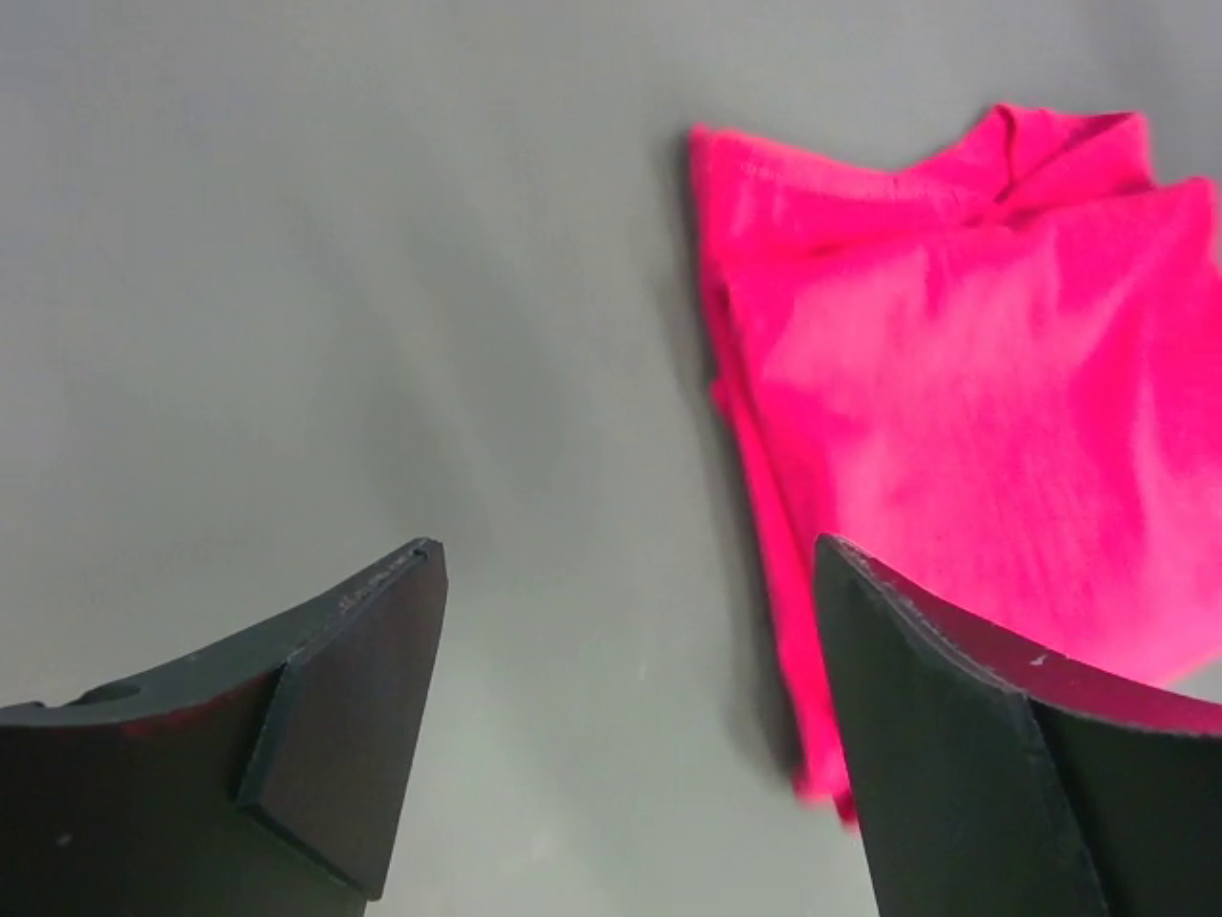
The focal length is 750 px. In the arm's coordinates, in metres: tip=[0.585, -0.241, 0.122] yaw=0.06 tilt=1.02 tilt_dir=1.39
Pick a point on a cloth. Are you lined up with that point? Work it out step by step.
Cloth: pixel (969, 342)
Spot straight below the gripper: (523, 549)
Gap right in the picture ≈ 0.163 m
Gap up in the picture ≈ 0.076 m
Picture right, in the arm's axes = (cos(yaw), sin(yaw)) = (cos(0.06), sin(0.06)) = (0.998, 0.060)
Picture up, in the arm's axes = (-sin(yaw), cos(yaw)) = (-0.060, 0.998)
Move = gap right · picture right + gap up · picture up = 0.163 · (0.998, 0.060) + 0.076 · (-0.060, 0.998) = (0.158, 0.086) m
Target = tip + move = (0.585, -0.241) + (0.158, 0.086) = (0.743, -0.155) m
Distance to move = √(0.158² + 0.086²) = 0.180 m
Lined up (within 0.02 m)? 0.180 ≥ 0.02, so no
